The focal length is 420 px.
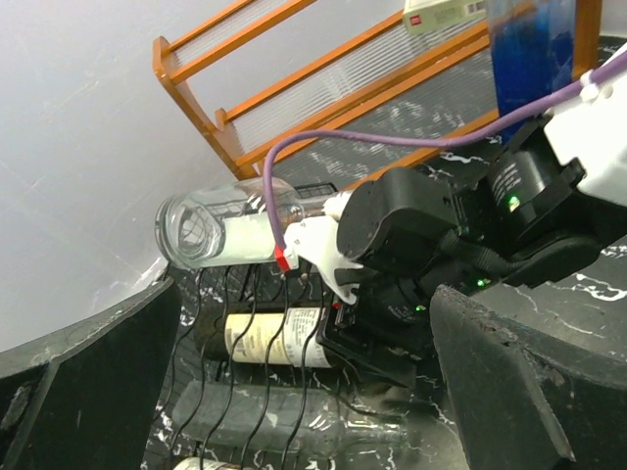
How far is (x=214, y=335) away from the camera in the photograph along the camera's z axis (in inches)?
19.71

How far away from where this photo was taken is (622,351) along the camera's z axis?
39.0 centimetres

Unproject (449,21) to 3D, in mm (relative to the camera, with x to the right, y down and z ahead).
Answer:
(168, -264, 524)

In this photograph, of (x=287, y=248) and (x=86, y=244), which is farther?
(x=86, y=244)

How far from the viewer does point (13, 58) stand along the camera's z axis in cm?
52.4

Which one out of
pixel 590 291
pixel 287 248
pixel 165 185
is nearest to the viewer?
pixel 287 248

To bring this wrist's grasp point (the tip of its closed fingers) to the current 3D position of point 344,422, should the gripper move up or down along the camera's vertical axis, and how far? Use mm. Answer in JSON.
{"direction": "down", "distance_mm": 158}

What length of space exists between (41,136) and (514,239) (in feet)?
1.981

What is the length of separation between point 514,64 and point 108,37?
0.519m

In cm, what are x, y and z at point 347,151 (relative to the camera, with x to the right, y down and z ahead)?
(5.6, -14.0, 71.2)

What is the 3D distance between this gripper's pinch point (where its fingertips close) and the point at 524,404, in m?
0.082

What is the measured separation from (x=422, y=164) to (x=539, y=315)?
0.275 meters

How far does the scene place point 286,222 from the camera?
0.439 metres

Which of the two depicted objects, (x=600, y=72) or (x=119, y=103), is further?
(x=119, y=103)

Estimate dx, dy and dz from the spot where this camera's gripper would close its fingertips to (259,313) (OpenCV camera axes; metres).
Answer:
(-0.059, 0.073, 0.343)

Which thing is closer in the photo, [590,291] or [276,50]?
[590,291]

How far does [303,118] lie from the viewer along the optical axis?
56.0 centimetres

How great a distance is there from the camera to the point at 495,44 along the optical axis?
1.410 ft

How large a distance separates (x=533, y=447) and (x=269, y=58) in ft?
2.342

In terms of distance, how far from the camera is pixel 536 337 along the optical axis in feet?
0.309

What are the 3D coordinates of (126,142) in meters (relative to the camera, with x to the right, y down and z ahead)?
(-0.286, -0.142, 0.644)

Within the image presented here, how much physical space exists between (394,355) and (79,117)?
0.535 meters

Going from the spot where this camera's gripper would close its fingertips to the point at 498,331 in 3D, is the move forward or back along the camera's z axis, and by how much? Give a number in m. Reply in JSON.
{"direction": "back", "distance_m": 0.052}

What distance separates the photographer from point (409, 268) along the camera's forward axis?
0.275 m

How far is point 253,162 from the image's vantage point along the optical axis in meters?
0.539

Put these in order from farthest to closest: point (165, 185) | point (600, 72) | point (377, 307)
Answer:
point (165, 185) > point (377, 307) > point (600, 72)
